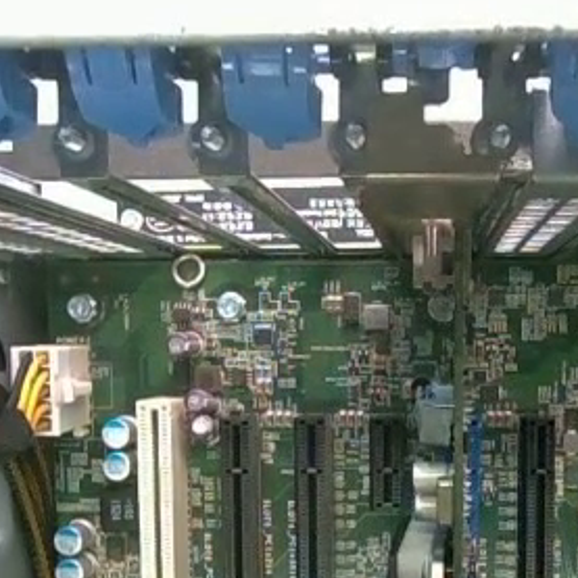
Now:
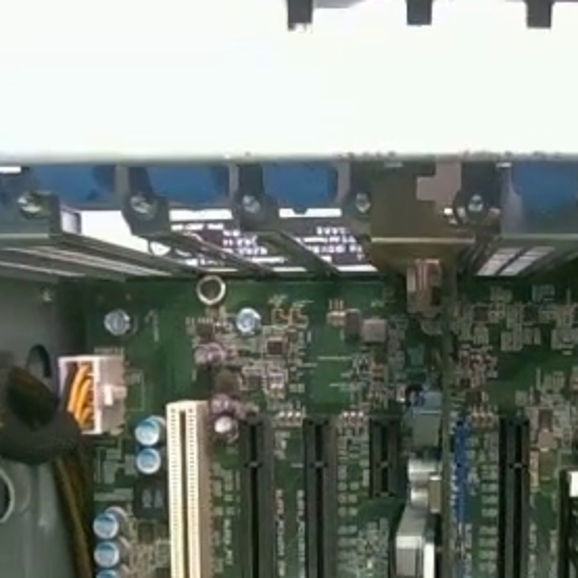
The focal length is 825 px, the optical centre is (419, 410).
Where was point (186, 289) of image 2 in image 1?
[161, 269]
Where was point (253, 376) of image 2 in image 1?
[237, 369]
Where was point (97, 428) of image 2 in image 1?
[54, 429]
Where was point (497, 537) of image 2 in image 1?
[516, 553]
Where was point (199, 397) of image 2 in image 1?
[174, 393]
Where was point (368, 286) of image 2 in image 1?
[369, 266]
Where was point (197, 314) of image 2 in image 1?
[173, 298]
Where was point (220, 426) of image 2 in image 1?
[198, 426]
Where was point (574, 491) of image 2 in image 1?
out of view
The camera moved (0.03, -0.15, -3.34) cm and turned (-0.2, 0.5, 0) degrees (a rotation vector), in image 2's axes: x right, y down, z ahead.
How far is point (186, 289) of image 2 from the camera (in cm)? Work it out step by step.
Same point in image 1: (161, 269)
Lens distortion: small
Corrected for the turn = (161, 269) rotated by (0.2, -0.5, 0) degrees = (153, 266)
Shift in x = 153 - 186 = -33 px
Pixels from centre = 153 - 419 = -266 px
Depth = (focal length * move right - pixels from centre * move ahead) / shift = (825 * 0.03 - (-266) * (-3.34)) / (-33) = (24.75 - 888.44) / (-33) = -863.69 / (-33) = 26.2 cm
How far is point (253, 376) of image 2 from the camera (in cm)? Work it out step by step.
Same point in image 1: (237, 369)
Lens distortion: small
Corrected for the turn = (237, 369) rotated by (0.2, -0.5, 0) degrees = (229, 366)
Shift in x = 229 - 253 = -24 px
Pixels from centre = 229 - 419 = -190 px
Depth = (focal length * move right - pixels from centre * move ahead) / shift = (825 * 0.03 - (-190) * (-3.34)) / (-24) = (24.75 - 634.6) / (-24) = -609.85 / (-24) = 25.4 cm
